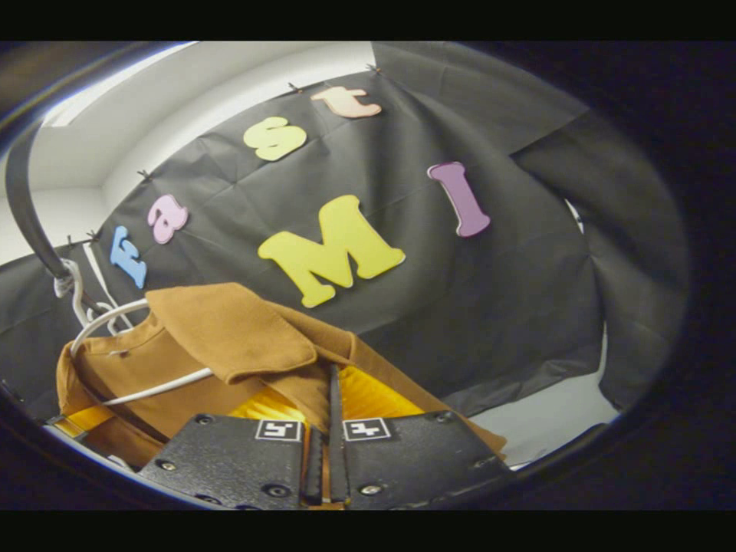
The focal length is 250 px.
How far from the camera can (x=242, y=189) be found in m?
0.777

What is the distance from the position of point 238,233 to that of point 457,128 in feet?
2.828

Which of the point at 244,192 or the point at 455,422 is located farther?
the point at 244,192

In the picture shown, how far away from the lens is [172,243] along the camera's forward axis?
885mm

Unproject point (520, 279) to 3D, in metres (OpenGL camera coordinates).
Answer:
(0.514, 0.002, -0.730)

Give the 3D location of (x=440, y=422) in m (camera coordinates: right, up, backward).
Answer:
(0.030, -0.058, -0.075)

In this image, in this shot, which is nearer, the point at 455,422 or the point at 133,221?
the point at 455,422

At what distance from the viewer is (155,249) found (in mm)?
913

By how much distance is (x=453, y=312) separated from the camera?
796 millimetres

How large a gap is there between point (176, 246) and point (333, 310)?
78.3 cm

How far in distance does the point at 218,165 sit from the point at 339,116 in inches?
19.40

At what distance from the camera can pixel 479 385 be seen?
859mm

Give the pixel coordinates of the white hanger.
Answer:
(109, 316)

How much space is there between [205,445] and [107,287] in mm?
2078

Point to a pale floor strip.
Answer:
[543, 421]

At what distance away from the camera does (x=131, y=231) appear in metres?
0.907

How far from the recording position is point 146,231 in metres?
0.893

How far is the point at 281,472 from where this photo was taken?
0.148ft
